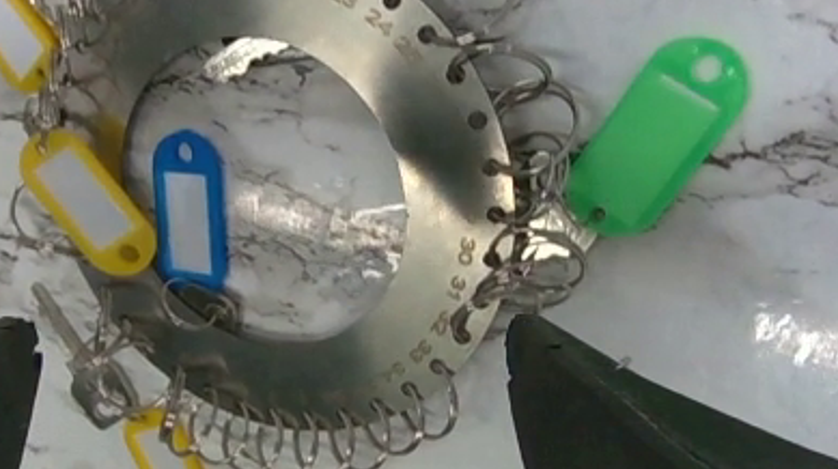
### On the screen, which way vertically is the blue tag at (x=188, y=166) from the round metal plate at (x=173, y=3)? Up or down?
down

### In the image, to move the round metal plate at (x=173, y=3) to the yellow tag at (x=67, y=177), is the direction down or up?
down

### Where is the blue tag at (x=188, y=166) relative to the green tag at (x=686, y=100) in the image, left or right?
left

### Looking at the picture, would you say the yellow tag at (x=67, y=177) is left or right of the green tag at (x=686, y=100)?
left

